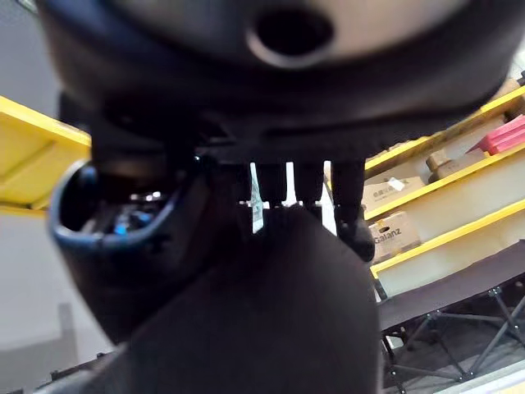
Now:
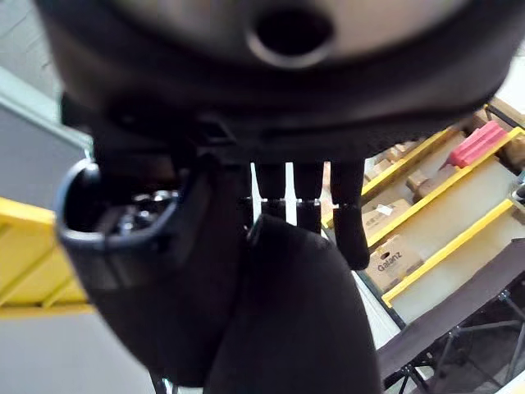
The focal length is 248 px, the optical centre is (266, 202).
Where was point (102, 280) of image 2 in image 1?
on the gripper
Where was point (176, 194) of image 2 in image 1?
moved
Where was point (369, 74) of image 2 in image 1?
on the gripper
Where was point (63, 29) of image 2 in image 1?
on the gripper
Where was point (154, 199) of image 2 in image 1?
moved
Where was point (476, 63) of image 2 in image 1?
on the gripper
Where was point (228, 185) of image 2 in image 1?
on the gripper
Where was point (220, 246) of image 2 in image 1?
on the gripper
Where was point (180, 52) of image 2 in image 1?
on the gripper
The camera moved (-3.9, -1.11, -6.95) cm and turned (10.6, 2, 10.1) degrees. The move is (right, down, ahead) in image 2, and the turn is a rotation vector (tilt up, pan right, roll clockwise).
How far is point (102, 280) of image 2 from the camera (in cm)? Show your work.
Match in image 1: it moves with the camera, so can't triangulate
Depth by eye ≈ 5.2 cm
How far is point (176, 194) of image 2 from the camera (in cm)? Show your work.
Match in image 1: it moved, so can't triangulate
Depth by eye ≈ 5.1 cm
